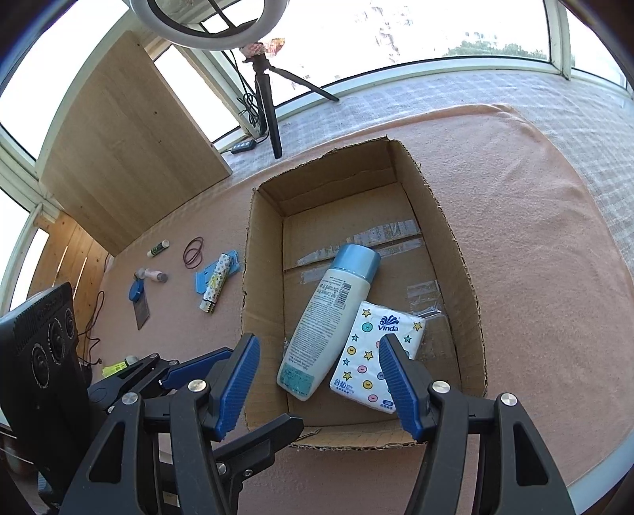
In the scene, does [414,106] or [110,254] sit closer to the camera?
[414,106]

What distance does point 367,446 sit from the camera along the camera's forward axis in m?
0.12

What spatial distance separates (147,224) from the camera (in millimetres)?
519

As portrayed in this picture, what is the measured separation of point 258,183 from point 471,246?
0.33 m

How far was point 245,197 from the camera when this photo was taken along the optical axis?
377 millimetres

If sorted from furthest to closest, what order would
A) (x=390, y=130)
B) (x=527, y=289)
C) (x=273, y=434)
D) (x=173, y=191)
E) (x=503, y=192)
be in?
(x=173, y=191)
(x=390, y=130)
(x=503, y=192)
(x=527, y=289)
(x=273, y=434)

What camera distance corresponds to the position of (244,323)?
194 millimetres

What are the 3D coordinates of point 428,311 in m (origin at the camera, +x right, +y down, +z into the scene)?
(0.094, 0.031, 0.192)

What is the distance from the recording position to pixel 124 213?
479 millimetres

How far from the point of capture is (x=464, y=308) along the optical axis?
14.5cm

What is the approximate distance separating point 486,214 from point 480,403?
213 millimetres

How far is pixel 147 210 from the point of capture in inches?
19.05

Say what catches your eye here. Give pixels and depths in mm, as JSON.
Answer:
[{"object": "cardboard box", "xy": [456, 246], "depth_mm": 145}]

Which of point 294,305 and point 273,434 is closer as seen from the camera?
point 273,434

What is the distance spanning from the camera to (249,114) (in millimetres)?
405

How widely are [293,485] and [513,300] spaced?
0.27 metres

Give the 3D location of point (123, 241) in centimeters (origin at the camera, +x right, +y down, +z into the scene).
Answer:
(-58.1, -9.9, 55.7)

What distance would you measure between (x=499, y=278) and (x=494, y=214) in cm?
7.3
